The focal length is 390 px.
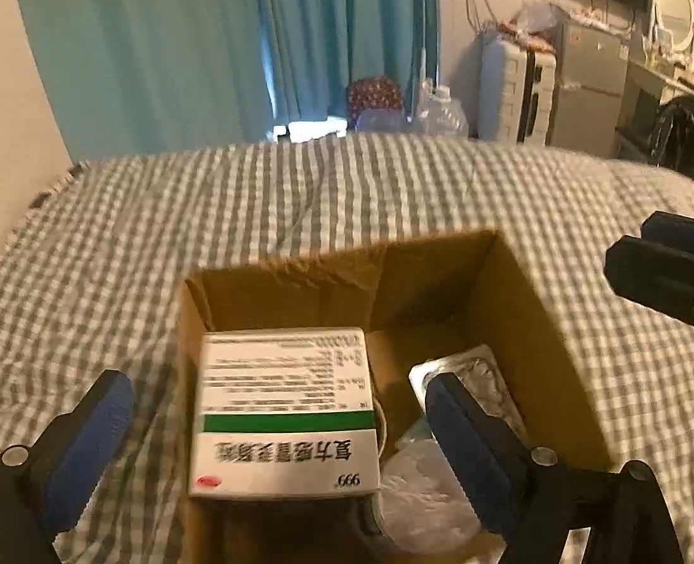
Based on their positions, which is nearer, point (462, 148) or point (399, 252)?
point (399, 252)

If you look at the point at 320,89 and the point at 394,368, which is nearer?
the point at 394,368

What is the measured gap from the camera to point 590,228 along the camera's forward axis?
384 millimetres

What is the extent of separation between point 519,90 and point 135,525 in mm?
1813

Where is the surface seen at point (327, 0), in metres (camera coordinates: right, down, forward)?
(-0.036, -1.349, 1.537)

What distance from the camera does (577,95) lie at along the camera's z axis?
1409 millimetres

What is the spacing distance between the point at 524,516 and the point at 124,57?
994 mm

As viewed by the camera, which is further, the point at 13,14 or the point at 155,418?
the point at 13,14

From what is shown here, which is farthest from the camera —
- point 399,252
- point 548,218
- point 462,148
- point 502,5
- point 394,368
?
point 502,5

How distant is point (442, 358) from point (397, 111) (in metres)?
1.921

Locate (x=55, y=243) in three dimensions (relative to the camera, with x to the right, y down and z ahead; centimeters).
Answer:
(-34.2, -4.4, 36.8)

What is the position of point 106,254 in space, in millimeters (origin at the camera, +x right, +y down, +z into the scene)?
(-259, -28, 366)

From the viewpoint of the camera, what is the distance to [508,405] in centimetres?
24.2

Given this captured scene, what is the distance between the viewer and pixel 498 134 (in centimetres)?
158.9

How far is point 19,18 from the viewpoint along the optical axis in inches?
11.89

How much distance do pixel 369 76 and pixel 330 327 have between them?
6.300ft

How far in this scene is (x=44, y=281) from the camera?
330mm

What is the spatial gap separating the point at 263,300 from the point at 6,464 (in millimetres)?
190

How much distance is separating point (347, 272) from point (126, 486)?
0.216 meters

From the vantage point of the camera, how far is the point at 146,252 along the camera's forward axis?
37.1 cm

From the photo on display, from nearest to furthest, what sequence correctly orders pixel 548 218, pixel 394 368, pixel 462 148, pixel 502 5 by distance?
pixel 394 368
pixel 548 218
pixel 462 148
pixel 502 5

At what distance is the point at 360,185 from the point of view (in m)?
0.432

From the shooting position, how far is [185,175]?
466mm
